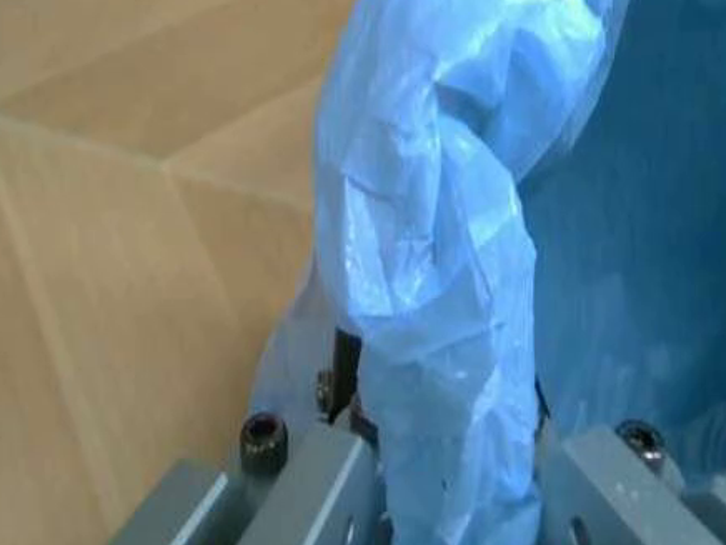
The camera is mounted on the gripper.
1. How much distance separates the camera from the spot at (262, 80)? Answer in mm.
614 mm.
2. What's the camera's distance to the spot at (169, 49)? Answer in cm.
61.6 cm.
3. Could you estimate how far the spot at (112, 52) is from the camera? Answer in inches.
23.8 in.
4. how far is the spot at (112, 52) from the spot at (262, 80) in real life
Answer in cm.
16.8 cm.
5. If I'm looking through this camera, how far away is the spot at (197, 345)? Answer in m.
0.466 m.
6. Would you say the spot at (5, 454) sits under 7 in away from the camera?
No.
